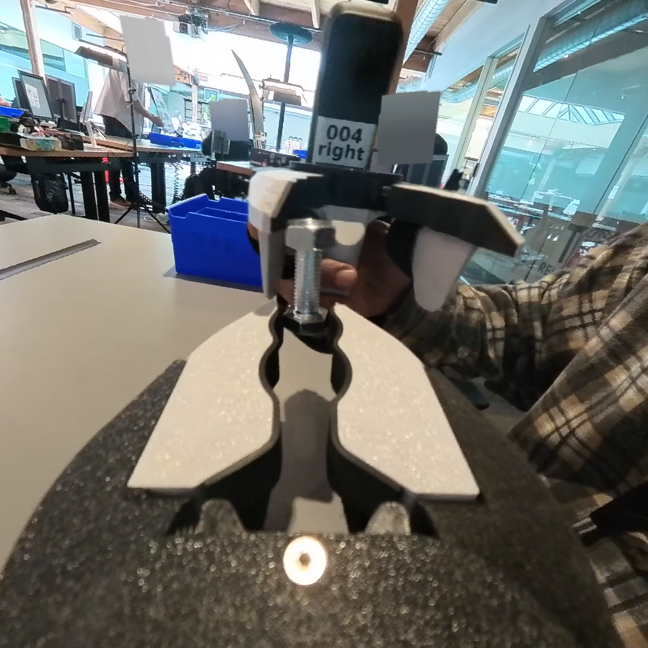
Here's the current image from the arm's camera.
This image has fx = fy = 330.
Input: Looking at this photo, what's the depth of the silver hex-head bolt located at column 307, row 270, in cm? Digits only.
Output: 11.8
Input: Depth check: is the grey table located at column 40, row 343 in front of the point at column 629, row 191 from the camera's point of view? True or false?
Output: True.
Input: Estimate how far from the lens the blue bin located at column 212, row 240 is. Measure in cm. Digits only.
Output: 51.7
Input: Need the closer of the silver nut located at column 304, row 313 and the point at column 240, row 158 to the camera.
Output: silver nut located at column 304, row 313
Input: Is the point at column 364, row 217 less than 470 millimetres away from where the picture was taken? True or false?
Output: True.
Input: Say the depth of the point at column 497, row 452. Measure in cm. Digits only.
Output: 7.2
